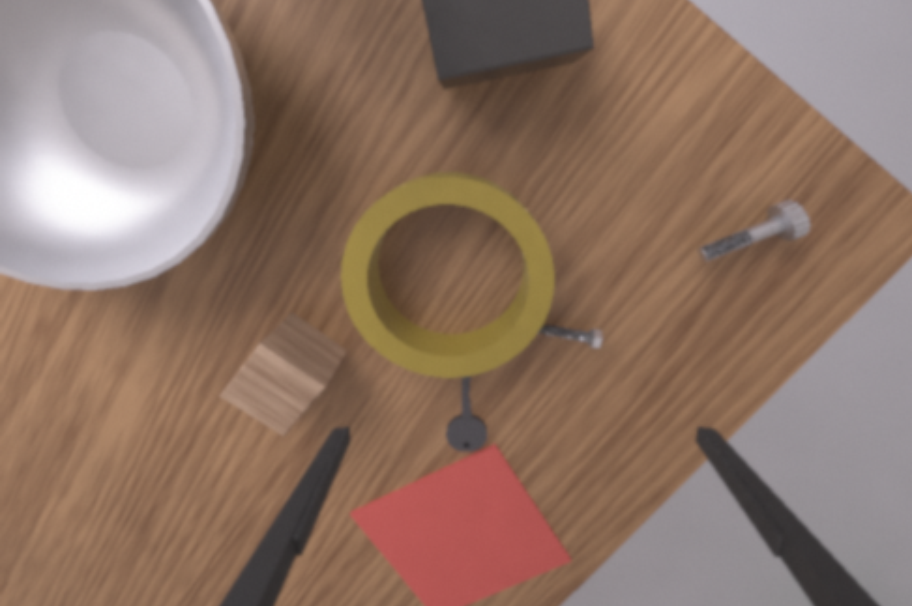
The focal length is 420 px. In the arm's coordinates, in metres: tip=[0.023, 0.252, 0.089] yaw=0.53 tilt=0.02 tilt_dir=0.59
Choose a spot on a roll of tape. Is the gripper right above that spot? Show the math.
Roll of tape: at (427, 343)
Going straight down, the gripper lands at: (498, 280)
Gap right in the image ~ -0.037 m
Gap up in the image ~ -0.029 m
Image right, in the arm's axes = (cos(yaw), sin(yaw)) = (cos(0.53), sin(0.53)) = (0.863, 0.506)
Image up, in the arm's axes = (-sin(yaw), cos(yaw)) = (-0.506, 0.863)
Move = gap right * image right + gap up * image up = -0.037 * (0.863, 0.506) + (-0.029) * (-0.506, 0.863) = (-0.017, -0.044) m
Goal = tip + move = (0.023, 0.252) + (-0.017, -0.044) = (0.006, 0.208) m
Length of the move = sqrt((-0.017)**2 + (-0.044)**2) = 0.047 m
Lined up (within 0.02 m)? 0.047 >= 0.02, so no
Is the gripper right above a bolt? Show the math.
Bolt: at (573, 335)
Going straight down, the gripper lands at: (498, 280)
Gap right in the image ~ 0.041 m
Gap up in the image ~ -0.030 m
Image right, in the arm's axes = (cos(yaw), sin(yaw)) = (cos(0.53), sin(0.53)) = (0.863, 0.506)
Image up, in the arm's axes = (-sin(yaw), cos(yaw)) = (-0.506, 0.863)
Move = gap right * image right + gap up * image up = 0.041 * (0.863, 0.506) + (-0.030) * (-0.506, 0.863) = (0.051, -0.005) m
Goal = tip + move = (0.023, 0.252) + (0.051, -0.005) = (0.074, 0.247) m
Length of the move = sqrt(0.051**2 + (-0.005)**2) = 0.051 m
Lined up (within 0.02 m)? 0.051 >= 0.02, so no
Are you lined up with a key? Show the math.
Key: at (467, 423)
Going straight down, the gripper lands at: (498, 280)
Gap right in the image ~ -0.017 m
Gap up in the image ~ -0.087 m
Image right, in the arm's axes = (cos(yaw), sin(yaw)) = (cos(0.53), sin(0.53)) = (0.863, 0.506)
Image up, in the arm's axes = (-sin(yaw), cos(yaw)) = (-0.506, 0.863)
Move = gap right * image right + gap up * image up = -0.017 * (0.863, 0.506) + (-0.087) * (-0.506, 0.863) = (0.029, -0.084) m
Goal = tip + move = (0.023, 0.252) + (0.029, -0.084) = (0.052, 0.168) m
Length of the move = sqrt(0.029**2 + (-0.084)**2) = 0.089 m
Lined up (within 0.02 m)? 0.089 >= 0.02, so no
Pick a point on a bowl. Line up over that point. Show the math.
Bowl: at (109, 96)
Going straight down, the gripper lands at: (498, 280)
Gap right in the image ~ -0.179 m
Gap up in the image ~ 0.091 m
Image right, in the arm's axes = (cos(yaw), sin(yaw)) = (cos(0.53), sin(0.53)) = (0.863, 0.506)
Image up, in the arm's axes = (-sin(yaw), cos(yaw)) = (-0.506, 0.863)
Move = gap right * image right + gap up * image up = -0.179 * (0.863, 0.506) + 0.091 * (-0.506, 0.863) = (-0.201, -0.012) m
Goal = tip + move = (0.023, 0.252) + (-0.201, -0.012) = (-0.178, 0.240) m
Length of the move = sqrt((-0.201)**2 + (-0.012)**2) = 0.201 m
Lined up before the move (within 0.02 m)? 0.201 >= 0.02, so no
